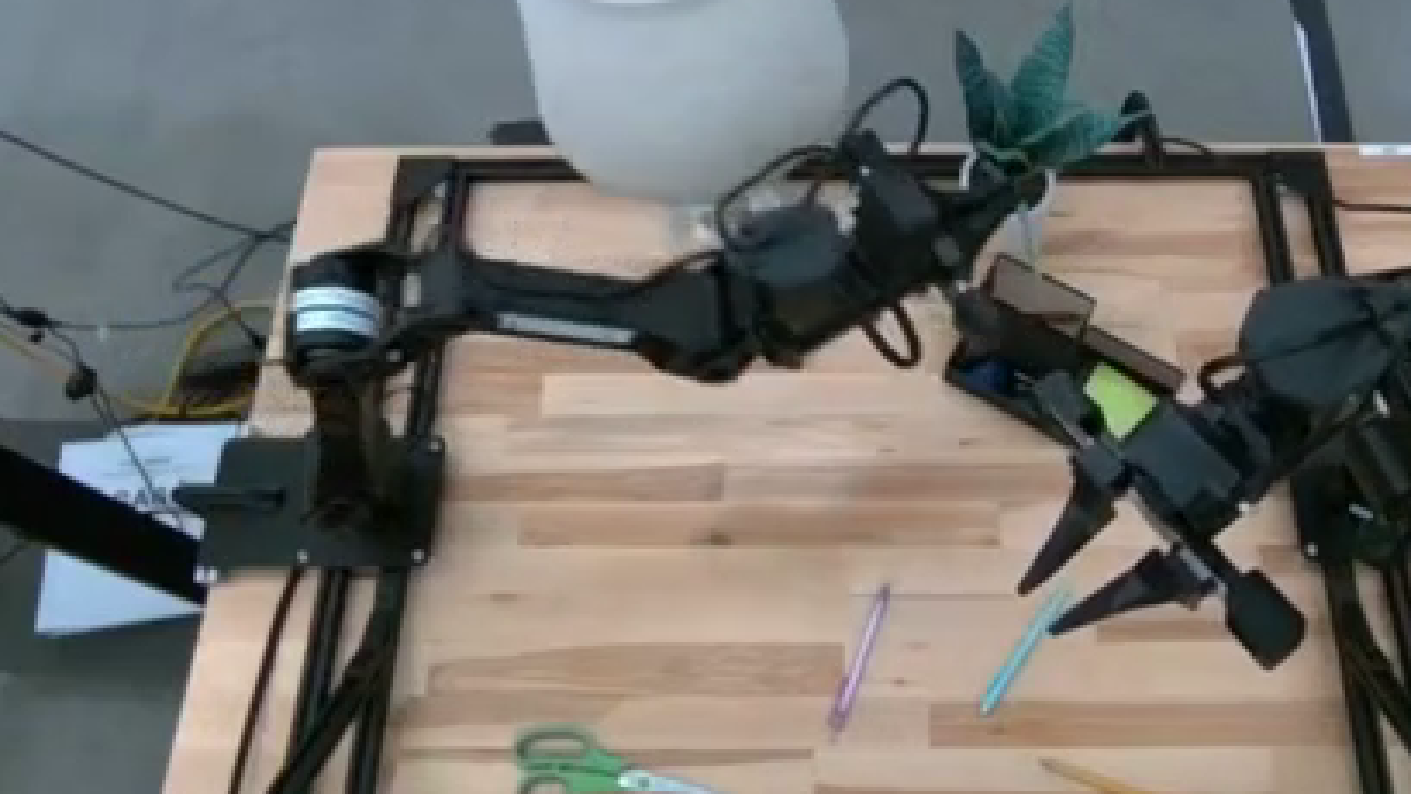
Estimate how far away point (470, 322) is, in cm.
69.6
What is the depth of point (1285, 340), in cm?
50.0
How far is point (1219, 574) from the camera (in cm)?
56.0
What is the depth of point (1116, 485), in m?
0.59
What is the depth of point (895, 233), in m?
0.73
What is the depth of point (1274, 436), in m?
0.56
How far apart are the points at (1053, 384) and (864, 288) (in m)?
0.21
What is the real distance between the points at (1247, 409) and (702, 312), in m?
0.37
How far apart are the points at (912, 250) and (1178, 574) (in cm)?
29.5
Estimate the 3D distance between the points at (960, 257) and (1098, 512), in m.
0.25
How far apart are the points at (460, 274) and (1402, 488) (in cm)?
72.9
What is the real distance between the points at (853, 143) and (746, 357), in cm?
18.0
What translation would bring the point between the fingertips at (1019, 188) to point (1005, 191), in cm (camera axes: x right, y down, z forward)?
-1.2, 0.4, -0.9
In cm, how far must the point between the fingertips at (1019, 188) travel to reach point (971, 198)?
4.1
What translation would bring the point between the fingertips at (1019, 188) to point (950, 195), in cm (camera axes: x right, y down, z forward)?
-5.3, 0.7, -1.5
